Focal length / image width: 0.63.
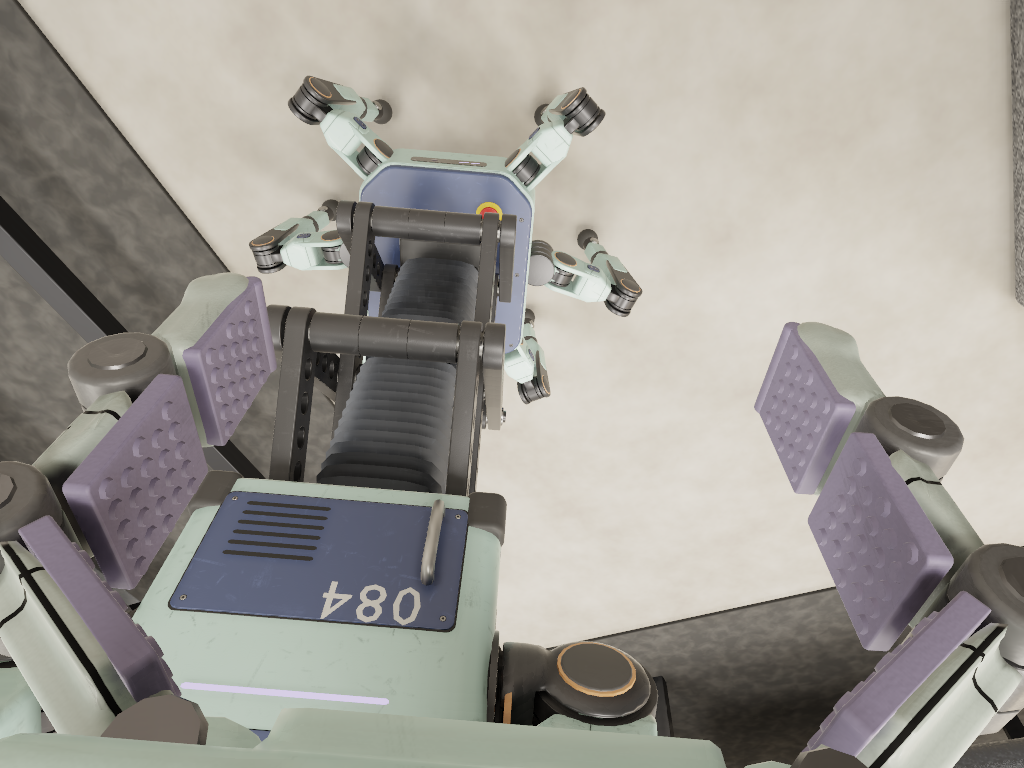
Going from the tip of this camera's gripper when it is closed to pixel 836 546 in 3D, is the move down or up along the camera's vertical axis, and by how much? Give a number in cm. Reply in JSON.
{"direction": "down", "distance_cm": 3.6}

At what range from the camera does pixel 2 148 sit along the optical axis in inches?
55.64

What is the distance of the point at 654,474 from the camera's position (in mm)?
1925

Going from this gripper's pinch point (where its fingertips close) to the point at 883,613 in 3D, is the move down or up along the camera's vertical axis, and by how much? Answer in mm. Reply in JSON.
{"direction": "down", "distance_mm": 42}

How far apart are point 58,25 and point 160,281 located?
0.552m

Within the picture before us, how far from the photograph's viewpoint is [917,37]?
122.1 cm

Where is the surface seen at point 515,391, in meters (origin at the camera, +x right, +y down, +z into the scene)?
(0.009, 0.020, 1.764)

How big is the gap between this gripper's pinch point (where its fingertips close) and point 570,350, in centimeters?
154.6

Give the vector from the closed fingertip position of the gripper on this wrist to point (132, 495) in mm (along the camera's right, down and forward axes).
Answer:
(-57, 25, -45)

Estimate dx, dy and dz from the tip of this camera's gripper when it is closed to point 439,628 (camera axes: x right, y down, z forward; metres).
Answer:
(-0.057, 0.197, 0.362)

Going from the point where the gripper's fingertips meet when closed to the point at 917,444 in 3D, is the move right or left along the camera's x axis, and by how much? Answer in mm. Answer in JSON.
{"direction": "right", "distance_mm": 62}

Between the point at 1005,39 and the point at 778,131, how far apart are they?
41.3 cm

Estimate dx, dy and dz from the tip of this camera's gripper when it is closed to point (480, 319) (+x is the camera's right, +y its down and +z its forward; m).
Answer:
(-0.046, -0.082, 0.781)

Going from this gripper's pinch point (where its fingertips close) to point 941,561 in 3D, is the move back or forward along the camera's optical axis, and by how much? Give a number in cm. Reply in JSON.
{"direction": "back", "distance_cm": 5.4}

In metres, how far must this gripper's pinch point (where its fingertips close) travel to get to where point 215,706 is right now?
0.432

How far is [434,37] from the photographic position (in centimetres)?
125.9

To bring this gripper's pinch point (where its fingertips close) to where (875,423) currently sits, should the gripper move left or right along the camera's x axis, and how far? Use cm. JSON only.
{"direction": "right", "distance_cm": 5.8}

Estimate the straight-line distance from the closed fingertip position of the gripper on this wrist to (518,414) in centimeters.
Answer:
167.5

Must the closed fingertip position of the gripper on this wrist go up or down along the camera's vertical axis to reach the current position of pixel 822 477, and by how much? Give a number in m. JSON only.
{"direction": "down", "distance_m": 0.027}

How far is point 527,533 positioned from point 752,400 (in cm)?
82.2
